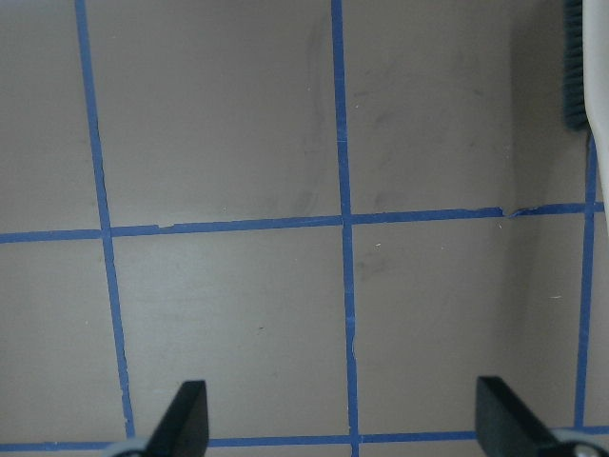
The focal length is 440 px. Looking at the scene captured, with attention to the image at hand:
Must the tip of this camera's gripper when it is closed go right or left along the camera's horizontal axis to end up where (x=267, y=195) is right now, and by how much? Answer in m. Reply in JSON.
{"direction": "left", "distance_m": 0.053}

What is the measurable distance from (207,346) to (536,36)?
1.452ft

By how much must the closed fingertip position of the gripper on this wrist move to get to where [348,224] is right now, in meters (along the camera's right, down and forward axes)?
(0.028, -0.061, 0.280)

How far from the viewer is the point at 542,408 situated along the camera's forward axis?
1.522ft

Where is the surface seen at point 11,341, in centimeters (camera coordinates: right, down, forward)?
(-32.3, 12.5, 47.3)

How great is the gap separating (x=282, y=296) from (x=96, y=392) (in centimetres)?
23.3

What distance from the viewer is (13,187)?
0.445m

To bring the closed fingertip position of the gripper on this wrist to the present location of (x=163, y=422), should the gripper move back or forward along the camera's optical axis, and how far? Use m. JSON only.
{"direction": "back", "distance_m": 0.042}

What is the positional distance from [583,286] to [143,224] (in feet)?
1.475

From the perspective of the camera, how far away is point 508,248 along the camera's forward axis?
438 mm

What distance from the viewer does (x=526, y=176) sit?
1.400 ft

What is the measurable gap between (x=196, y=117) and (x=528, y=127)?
1.047 feet

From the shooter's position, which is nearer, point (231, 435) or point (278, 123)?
point (278, 123)

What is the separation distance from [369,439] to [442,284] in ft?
0.619

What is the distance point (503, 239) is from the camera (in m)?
0.437

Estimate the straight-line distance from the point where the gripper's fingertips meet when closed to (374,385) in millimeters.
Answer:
331

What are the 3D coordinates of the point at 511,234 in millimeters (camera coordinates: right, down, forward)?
(200, 9, 436)

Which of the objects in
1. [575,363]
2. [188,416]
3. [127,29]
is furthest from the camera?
[575,363]

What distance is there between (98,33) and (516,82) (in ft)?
1.308

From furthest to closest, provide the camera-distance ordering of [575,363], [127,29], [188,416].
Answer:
1. [575,363]
2. [127,29]
3. [188,416]

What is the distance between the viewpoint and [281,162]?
1.419ft

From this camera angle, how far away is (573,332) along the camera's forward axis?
450 millimetres

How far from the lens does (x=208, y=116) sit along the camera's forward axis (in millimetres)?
428

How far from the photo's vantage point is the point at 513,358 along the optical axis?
0.456 m

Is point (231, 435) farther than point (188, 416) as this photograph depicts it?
Yes

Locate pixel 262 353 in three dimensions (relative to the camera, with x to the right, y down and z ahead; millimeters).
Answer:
(-51, 136, 466)

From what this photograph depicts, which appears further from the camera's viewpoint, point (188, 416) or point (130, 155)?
point (130, 155)
